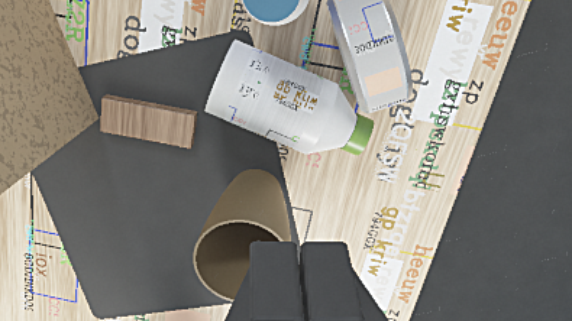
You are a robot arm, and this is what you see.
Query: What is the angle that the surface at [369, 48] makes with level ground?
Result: 12 degrees
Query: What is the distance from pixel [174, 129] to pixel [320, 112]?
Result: 5.1 in
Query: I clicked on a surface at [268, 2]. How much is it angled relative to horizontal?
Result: 0 degrees
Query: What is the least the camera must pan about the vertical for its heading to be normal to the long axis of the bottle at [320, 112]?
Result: 24 degrees
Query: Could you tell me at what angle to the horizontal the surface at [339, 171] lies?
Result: 0 degrees
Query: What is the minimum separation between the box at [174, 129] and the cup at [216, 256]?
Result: 1.7 in
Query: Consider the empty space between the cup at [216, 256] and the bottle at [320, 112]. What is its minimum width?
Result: 1.4 in
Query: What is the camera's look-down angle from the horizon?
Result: 66 degrees
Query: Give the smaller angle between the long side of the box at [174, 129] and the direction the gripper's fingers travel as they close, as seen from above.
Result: 9 degrees
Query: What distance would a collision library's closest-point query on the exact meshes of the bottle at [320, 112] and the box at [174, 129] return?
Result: 0.8 in
